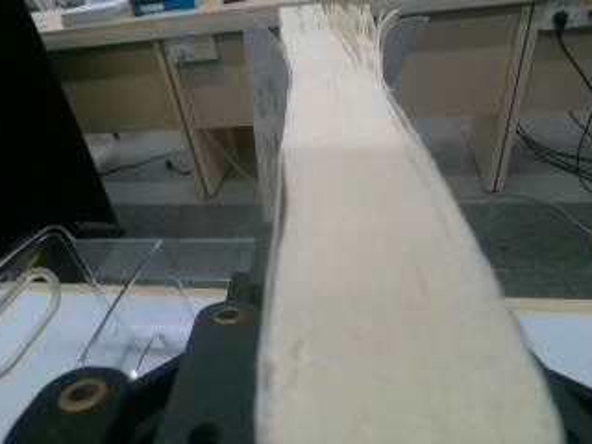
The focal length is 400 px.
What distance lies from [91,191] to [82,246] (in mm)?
1205

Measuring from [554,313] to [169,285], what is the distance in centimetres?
32.6

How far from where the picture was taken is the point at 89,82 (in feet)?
5.06

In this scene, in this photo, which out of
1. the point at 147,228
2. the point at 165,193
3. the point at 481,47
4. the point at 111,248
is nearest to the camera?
the point at 111,248

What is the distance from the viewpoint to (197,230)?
5.257 ft

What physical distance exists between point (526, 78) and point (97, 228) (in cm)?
157.6

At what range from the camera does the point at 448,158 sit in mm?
1826

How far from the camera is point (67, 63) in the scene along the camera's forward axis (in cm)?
150.7

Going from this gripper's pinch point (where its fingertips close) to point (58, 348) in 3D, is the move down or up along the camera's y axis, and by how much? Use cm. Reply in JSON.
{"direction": "down", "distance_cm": 11.5}

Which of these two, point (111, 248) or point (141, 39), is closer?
point (111, 248)

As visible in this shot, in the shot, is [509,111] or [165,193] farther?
[165,193]

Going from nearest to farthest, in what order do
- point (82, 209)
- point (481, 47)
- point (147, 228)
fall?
point (481, 47), point (82, 209), point (147, 228)

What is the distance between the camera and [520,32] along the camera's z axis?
3.978ft

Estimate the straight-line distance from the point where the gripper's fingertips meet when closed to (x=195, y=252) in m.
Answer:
0.19

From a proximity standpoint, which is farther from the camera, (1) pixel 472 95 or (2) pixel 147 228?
(2) pixel 147 228

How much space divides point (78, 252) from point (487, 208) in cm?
149.9

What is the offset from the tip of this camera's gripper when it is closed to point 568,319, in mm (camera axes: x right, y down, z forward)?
(227, 77, 233)

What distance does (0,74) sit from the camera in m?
1.11

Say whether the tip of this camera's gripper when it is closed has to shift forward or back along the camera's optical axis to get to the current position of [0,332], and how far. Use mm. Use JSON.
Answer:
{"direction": "forward", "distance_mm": 280}

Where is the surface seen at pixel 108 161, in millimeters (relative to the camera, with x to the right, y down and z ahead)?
(-1037, -332, 2200)

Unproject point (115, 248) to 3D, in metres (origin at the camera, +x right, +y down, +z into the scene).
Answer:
(-0.136, 0.020, 0.300)

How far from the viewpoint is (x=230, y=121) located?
1.56 m

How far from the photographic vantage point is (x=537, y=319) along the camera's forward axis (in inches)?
13.74

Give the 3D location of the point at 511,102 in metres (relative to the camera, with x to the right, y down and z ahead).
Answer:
(0.721, -0.400, 1.351)

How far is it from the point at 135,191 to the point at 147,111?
1.537 ft

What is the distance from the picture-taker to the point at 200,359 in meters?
0.06

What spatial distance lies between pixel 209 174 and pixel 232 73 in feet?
1.63
